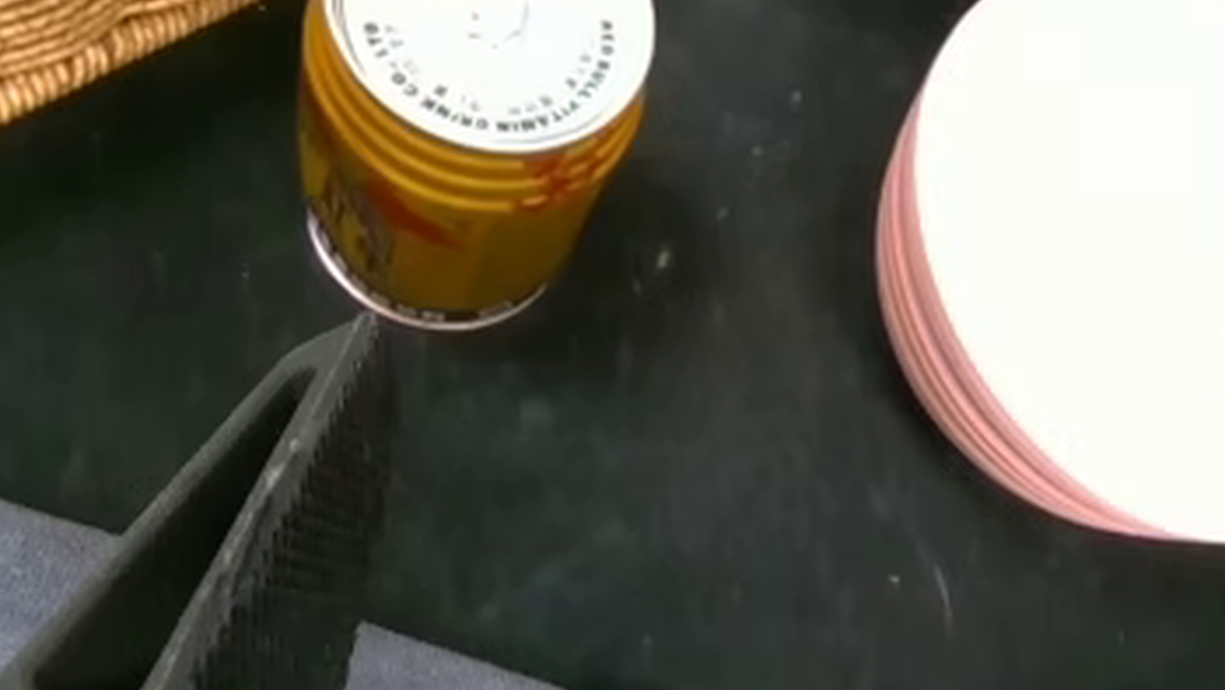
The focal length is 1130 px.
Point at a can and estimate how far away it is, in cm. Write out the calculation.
Position in the image: (477, 26)
Edge pixels: (301, 74), (637, 122)
Apparent size = sqrt((637 - 301)^2 + (122 - 74)^2) = 339 px
True size ≈ 6.2 cm
Depth = focal length * true size / apparent size = 1130 * 6.2 / 339 = 20.7 cm
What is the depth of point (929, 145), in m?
0.256
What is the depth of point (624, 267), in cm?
29.3
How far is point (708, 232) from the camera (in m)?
0.303
